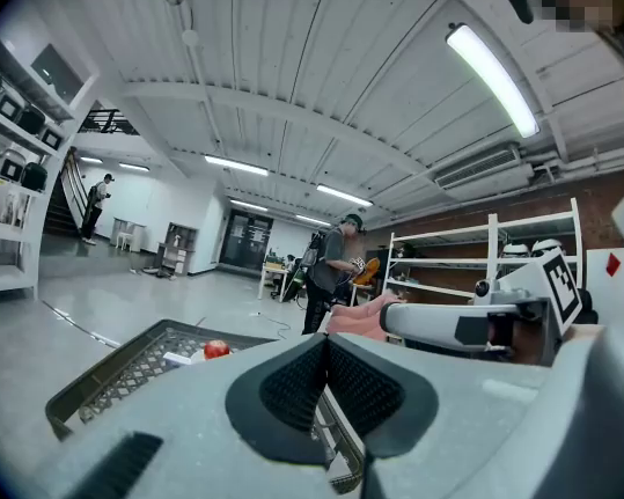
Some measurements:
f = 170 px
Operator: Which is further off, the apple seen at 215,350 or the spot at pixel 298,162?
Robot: spot at pixel 298,162
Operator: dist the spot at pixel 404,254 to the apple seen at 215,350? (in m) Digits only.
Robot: 3.38
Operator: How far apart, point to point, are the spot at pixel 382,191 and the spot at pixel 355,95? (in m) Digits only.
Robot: 2.41
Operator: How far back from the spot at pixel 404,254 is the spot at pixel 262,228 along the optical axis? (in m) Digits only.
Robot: 2.85
